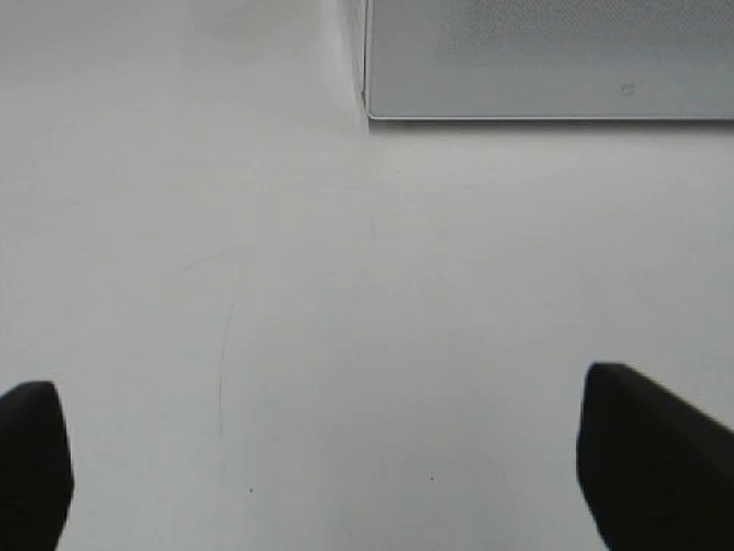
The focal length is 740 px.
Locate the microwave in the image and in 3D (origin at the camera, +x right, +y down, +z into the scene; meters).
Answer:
[584,17], at (0.134, -0.159, 0.466)

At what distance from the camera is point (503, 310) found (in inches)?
17.27

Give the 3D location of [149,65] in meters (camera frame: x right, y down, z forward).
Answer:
(-0.177, -0.171, 0.594)

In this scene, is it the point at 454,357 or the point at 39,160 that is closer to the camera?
the point at 454,357

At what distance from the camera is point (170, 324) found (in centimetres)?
42.9

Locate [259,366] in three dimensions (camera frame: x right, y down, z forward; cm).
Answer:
(-6.0, 5.1, 41.2)

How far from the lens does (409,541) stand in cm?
35.3

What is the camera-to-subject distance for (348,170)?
1.688ft

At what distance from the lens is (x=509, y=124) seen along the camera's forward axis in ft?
1.785

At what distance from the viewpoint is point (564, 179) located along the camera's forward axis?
50.8 centimetres

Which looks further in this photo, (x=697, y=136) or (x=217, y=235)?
(x=697, y=136)

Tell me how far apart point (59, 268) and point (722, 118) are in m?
0.465

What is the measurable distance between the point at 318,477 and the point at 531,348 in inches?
5.54

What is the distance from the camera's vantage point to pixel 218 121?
548 mm

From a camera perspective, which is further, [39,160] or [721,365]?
[39,160]

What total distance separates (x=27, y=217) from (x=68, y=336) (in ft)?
0.357

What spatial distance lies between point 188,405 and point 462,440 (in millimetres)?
145

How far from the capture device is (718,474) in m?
0.088
